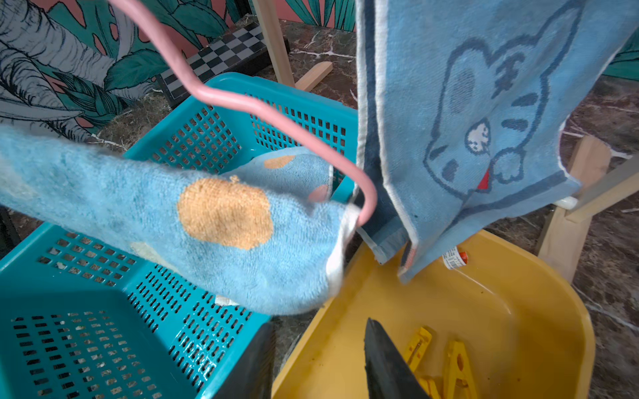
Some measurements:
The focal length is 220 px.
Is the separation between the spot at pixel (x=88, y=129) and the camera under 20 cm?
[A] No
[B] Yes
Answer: A
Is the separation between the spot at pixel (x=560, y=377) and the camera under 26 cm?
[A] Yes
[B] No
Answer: A
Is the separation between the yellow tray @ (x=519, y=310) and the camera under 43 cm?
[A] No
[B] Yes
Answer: B
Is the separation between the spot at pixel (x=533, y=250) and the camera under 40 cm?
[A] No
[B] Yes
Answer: B
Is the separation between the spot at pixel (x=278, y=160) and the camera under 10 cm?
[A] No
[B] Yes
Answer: A
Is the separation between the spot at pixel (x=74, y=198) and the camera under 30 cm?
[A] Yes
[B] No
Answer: A
